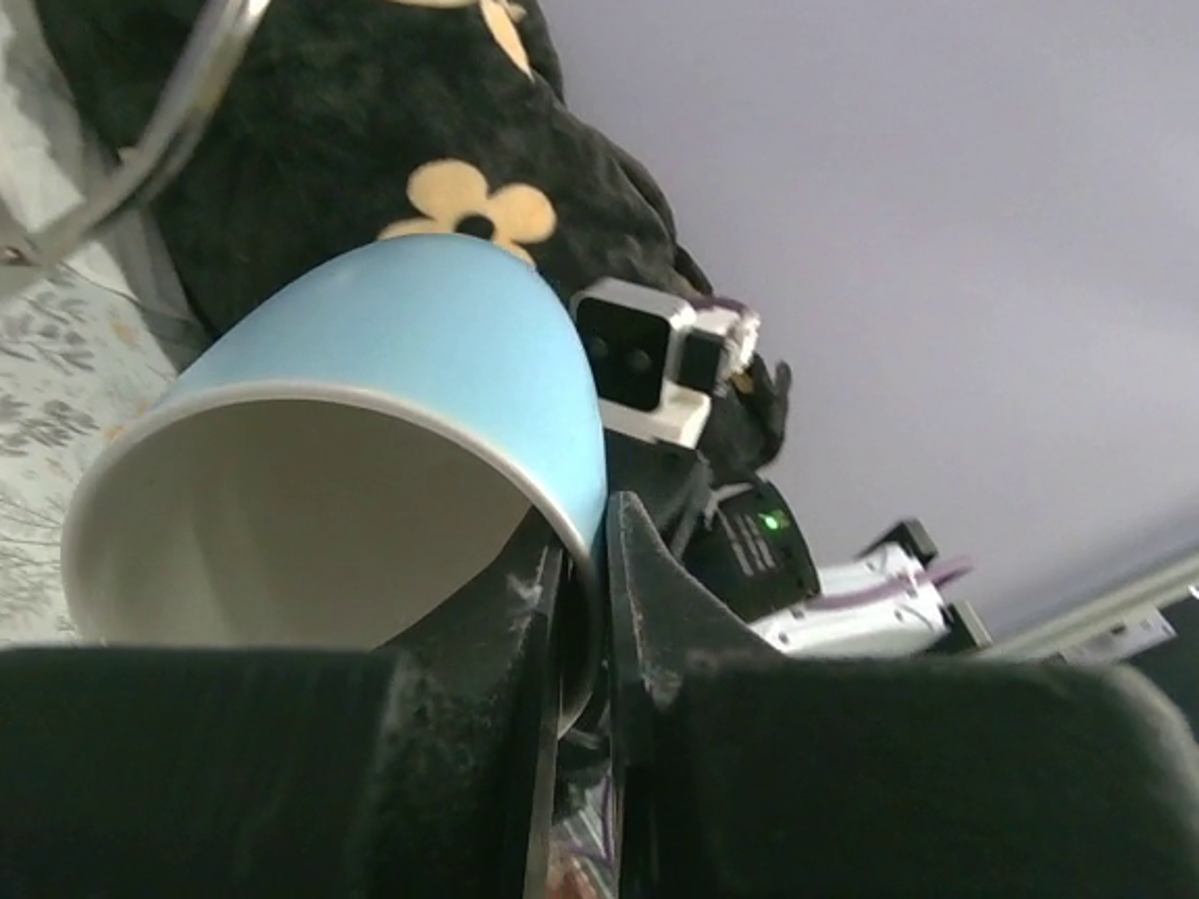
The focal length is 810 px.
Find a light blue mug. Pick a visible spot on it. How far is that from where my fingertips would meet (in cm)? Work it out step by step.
Where the fingertips would meet: pixel (577, 512), depth ≈ 14.9 cm
Light blue mug: pixel (354, 450), depth ≈ 16.6 cm
Ahead = object depth - fingertip depth = 16.6 - 14.9 = 1.7 cm
Right of the fingertips ≈ -4.6 cm
Down from the fingertips ≈ -1.0 cm
Distance = √(ahead² + right² + down²) = √(1.7² + (-4.6)² + (-1.0)²) = 5.0 cm
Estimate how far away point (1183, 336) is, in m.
0.76
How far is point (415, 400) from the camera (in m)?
0.11
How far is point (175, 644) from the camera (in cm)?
13.3
